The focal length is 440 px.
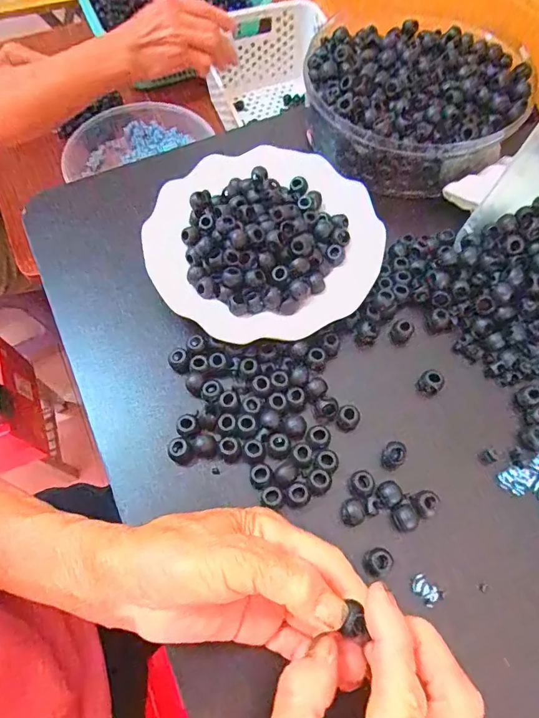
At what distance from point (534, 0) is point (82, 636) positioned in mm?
1170

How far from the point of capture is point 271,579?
20.2cm

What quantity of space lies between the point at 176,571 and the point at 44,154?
2.519 feet

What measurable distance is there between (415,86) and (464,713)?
41.3 cm

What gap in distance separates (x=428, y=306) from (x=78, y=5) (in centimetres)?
116.0

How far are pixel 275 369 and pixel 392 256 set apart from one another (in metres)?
0.134

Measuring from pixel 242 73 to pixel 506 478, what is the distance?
2.476ft

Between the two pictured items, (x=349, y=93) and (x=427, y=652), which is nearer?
(x=427, y=652)

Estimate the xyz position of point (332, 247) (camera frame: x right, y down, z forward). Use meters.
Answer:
(0.049, -0.087, 0.347)

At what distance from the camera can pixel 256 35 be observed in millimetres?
713

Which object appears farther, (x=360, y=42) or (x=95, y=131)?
(x=95, y=131)

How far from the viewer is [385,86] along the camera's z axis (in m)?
0.363

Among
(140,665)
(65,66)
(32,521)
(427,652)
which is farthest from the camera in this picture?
(65,66)

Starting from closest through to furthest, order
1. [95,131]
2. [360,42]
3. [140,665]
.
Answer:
[360,42] → [140,665] → [95,131]

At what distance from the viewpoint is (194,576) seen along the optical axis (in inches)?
8.10

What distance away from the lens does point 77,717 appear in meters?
0.299

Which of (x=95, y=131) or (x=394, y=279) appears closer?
(x=394, y=279)

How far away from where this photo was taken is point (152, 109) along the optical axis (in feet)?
2.391

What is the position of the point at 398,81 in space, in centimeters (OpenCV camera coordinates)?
(10.6, -22.8, 36.5)

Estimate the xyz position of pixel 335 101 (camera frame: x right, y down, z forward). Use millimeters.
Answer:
(53, -208, 359)

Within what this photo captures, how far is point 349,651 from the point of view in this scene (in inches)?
8.19

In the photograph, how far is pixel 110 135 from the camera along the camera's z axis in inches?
28.38

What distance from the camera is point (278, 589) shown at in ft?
0.660
